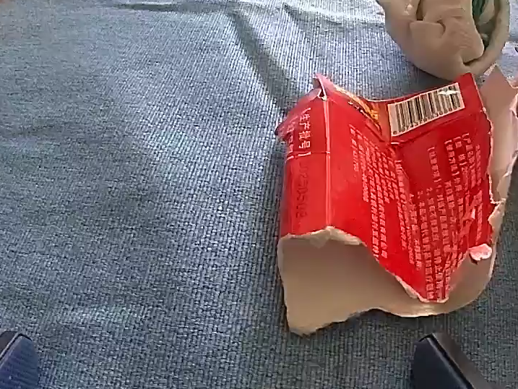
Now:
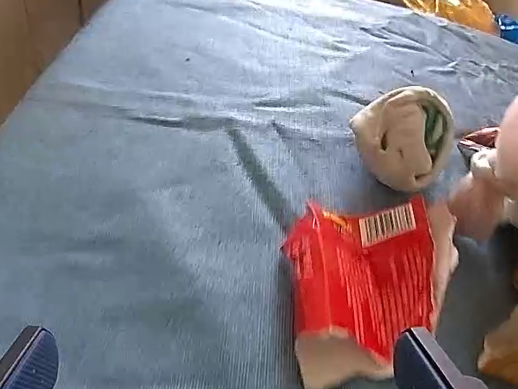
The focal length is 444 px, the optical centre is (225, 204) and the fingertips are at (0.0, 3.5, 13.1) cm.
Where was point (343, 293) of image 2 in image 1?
[357, 186]
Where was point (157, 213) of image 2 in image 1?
[120, 94]
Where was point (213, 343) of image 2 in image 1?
[164, 249]
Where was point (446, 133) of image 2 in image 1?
[500, 14]
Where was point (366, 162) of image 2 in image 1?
[400, 46]
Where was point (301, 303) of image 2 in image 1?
[290, 193]
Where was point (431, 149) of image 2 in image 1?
[482, 32]
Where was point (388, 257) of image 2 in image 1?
[426, 148]
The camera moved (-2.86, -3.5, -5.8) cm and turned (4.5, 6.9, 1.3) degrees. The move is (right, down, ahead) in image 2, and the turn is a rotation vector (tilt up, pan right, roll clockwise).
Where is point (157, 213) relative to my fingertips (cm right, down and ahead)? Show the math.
Same point in image 1: (120, 94)
Lens distortion: small
With the camera's turn undone = (120, 94) rotated by (-4.5, -6.9, -1.3) degrees = (62, 130)
Shift in x = 62 - 157 = -95 px
Pixels from centre = 62 - 225 = -163 px
Depth = (focal length * move right - pixels from centre * move ahead) / shift = (444 * (-2.86) - (-163) * (-5.8)) / (-95) = (-1269.84 - 945.4) / (-95) = -2215.24 / (-95) = 23.3 cm
Right of the camera = (x - centre x) * depth / focal length = (157 - 225) * 23.3 / 444 = -3.6 cm
Down from the camera = (y - centre y) * depth / focal length = (213 - 204) * 23.3 / 444 = 0.5 cm
Offset = (right, down, depth) - fingertips = (-3.6, 0.5, 23.3) - (0.0, 3.5, 13.1) = (-3.6, -3.0, 10.2) cm
If I closed now, would that point be between the fingertips? no
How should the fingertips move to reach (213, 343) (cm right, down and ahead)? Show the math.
Same point in image 1: (164, 249)
Lens distortion: small
With the camera's turn undone = (164, 249) rotated by (-4.5, -6.9, -1.3) degrees = (109, 288)
Shift in x = 109 - 213 = -104 px
Pixels from centre = 109 - 225 = -116 px
Depth = (focal length * move right - pixels from centre * move ahead) / shift = (444 * (-2.86) - (-116) * (-5.8)) / (-104) = (-1269.84 - 672.8) / (-104) = -1942.64 / (-104) = 18.7 cm
Right of the camera = (x - centre x) * depth / focal length = (213 - 225) * 18.7 / 444 = -0.5 cm
Down from the camera = (y - centre y) * depth / focal length = (343 - 204) * 18.7 / 444 = 5.9 cm
Offset = (right, down, depth) - fingertips = (-0.5, 5.9, 18.7) - (0.0, 3.5, 13.1) = (-0.5, 2.4, 5.6) cm
If I closed now, would that point be between the fingertips? no
